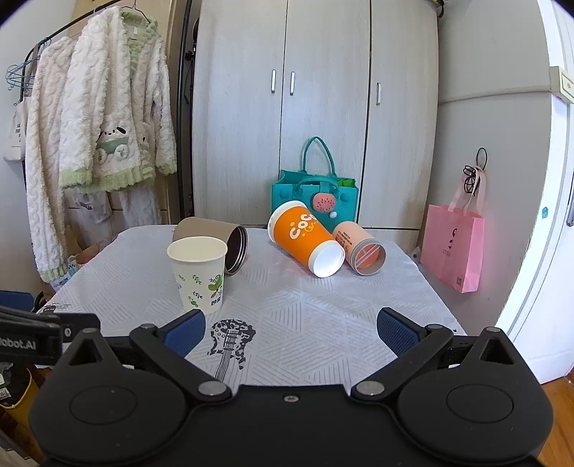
Prompt: Is the x-value of the pink cup seen at column 358, row 247 larger than that of the white cup seen at column 199, row 272 in the image?
Response: Yes

Prompt: From the camera's perspective, is 'to the right of the orange cup seen at column 305, row 236' a wrong description of where the white cup seen at column 199, row 272 is?
Response: Yes

